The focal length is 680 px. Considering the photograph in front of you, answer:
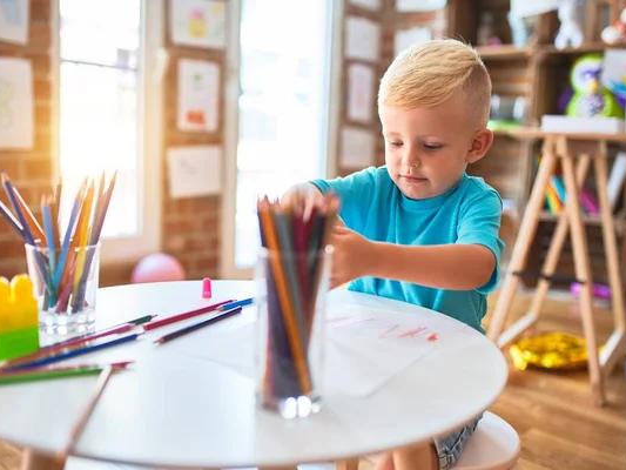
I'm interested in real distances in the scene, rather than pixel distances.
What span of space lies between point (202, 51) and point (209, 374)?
2256mm

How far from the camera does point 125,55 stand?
2.51 metres

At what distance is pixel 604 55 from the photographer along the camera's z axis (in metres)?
3.26

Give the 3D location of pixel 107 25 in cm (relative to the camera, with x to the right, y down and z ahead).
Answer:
(-74, -76, 245)

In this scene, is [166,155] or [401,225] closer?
[401,225]

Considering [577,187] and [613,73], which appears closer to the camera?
[577,187]

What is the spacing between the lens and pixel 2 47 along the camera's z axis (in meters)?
2.10

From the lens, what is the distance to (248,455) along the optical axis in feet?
1.70

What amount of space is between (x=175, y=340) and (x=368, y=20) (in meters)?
3.13

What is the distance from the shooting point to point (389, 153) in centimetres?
111

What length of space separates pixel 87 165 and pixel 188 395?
2.00 metres

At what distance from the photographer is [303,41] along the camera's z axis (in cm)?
336

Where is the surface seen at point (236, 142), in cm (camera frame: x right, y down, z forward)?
(-33, -40, 295)

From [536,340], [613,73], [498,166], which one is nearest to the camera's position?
[536,340]

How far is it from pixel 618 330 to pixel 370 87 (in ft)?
6.15

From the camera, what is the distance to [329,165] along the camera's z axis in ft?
11.6

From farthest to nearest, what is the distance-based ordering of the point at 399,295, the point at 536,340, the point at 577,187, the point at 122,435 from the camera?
1. the point at 536,340
2. the point at 577,187
3. the point at 399,295
4. the point at 122,435

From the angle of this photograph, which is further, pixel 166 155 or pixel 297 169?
pixel 297 169

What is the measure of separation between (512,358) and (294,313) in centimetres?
199

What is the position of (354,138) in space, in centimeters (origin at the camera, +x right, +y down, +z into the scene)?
(22, -52, 361)

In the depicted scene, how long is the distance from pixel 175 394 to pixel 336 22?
309 cm

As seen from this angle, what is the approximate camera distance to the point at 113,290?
1.02 metres

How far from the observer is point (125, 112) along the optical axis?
2.54 m
